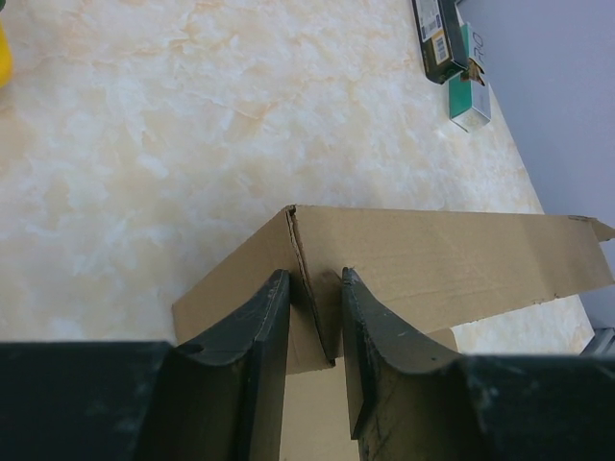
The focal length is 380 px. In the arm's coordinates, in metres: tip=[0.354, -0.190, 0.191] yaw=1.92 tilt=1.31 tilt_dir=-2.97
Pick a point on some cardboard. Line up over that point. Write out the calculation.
Cardboard: at (433, 254)
Going straight down, the gripper lands at: (314, 279)
Error right in the image ≈ 0.069 m
Error up in the image ≈ 0.022 m
Image right, in the arm's axes = (cos(yaw), sin(yaw)) = (cos(1.92), sin(1.92)) = (-0.342, 0.940)
Image up, in the arm's axes = (-sin(yaw), cos(yaw)) = (-0.940, -0.342)
Move = error right × image right + error up × image up = 0.069 × (-0.342, 0.940) + 0.022 × (-0.940, -0.342) = (-0.044, 0.057) m
New position = tip + move = (0.354, -0.190) + (-0.044, 0.057) = (0.310, -0.133) m
Length of the move = √((-0.044)² + 0.057²) = 0.072 m
Already lined up (within 0.02 m)? 0.072 ≥ 0.02, so no
